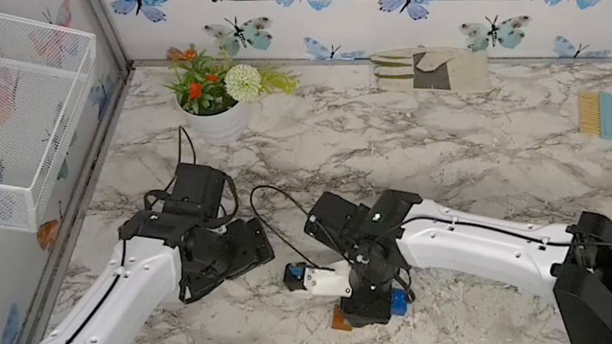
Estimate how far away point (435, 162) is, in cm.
106.6
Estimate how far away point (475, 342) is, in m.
0.86
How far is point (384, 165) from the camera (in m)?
1.07
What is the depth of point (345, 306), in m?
0.74
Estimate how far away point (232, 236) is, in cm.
78.3
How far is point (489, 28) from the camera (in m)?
1.22
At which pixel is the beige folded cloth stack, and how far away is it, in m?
(463, 69), 1.226 m
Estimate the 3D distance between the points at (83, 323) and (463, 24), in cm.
94.3
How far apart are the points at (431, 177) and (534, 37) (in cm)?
42.4
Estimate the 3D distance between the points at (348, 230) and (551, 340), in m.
0.41
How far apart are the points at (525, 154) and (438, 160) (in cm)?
17.2
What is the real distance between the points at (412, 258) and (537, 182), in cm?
51.6
